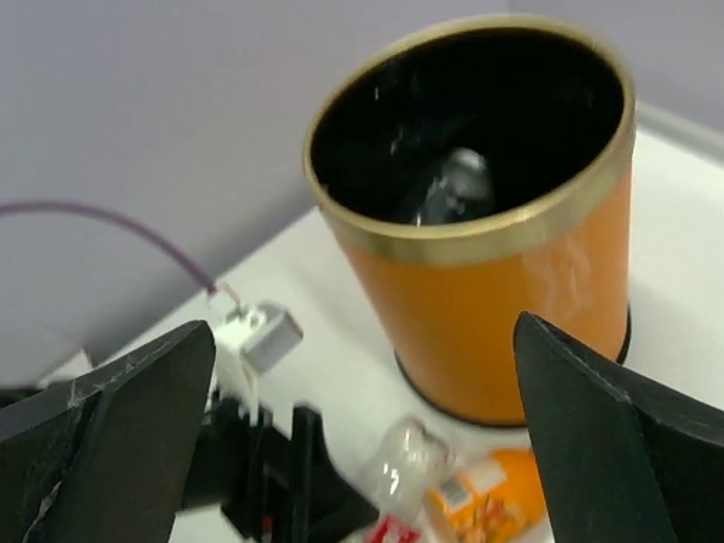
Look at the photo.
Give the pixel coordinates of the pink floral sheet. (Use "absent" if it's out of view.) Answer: absent
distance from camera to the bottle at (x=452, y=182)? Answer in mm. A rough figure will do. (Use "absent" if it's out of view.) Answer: 482 mm or so.
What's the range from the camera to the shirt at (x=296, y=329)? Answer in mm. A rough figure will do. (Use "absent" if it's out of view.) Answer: absent
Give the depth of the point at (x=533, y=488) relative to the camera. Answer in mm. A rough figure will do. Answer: 410 mm.
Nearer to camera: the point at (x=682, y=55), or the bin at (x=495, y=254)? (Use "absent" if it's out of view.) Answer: Should be the bin at (x=495, y=254).
